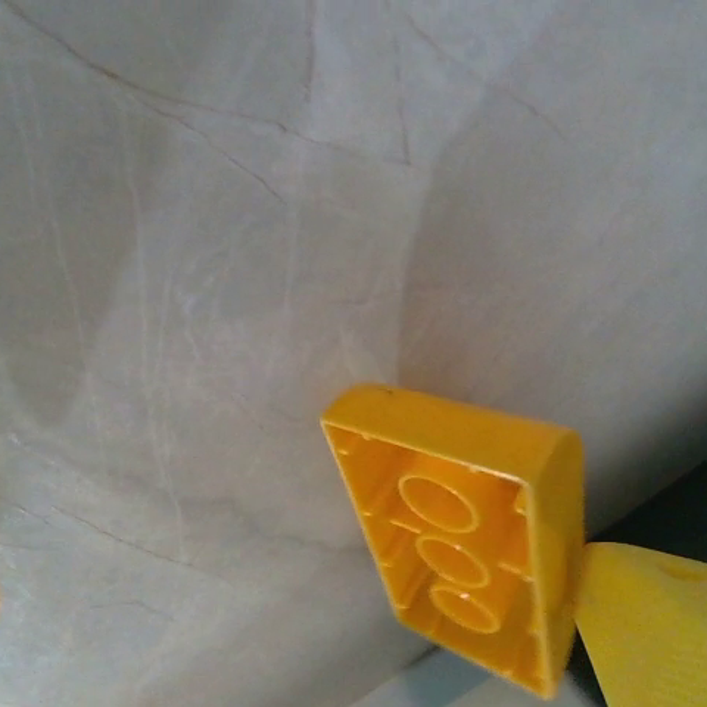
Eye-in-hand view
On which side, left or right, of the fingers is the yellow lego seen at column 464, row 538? right
